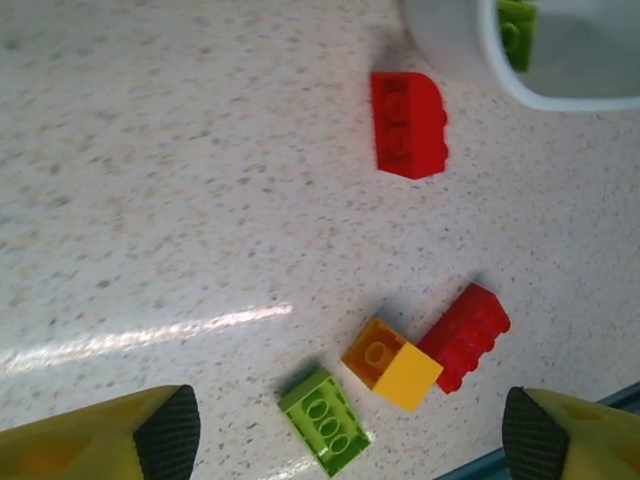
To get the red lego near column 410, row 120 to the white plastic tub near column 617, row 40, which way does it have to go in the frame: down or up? up
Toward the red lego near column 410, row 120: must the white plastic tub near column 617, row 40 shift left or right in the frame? left
